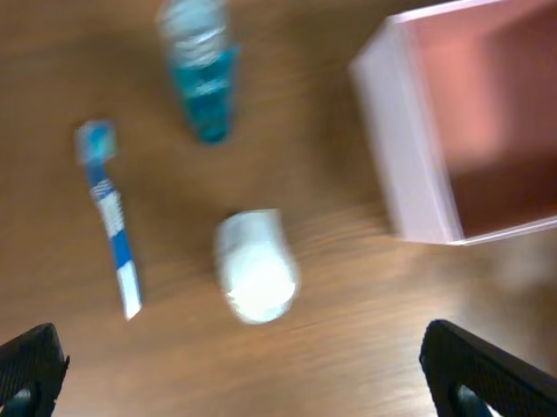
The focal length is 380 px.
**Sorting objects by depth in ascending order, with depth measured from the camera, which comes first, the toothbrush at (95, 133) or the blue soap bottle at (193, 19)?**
the blue soap bottle

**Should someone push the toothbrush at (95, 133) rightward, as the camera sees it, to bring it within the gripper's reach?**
yes

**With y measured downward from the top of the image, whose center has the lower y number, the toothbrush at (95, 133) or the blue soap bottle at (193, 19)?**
the blue soap bottle

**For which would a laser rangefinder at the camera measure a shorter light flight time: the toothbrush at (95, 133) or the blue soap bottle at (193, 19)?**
the blue soap bottle

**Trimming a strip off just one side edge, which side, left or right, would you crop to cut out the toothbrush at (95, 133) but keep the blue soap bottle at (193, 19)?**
left

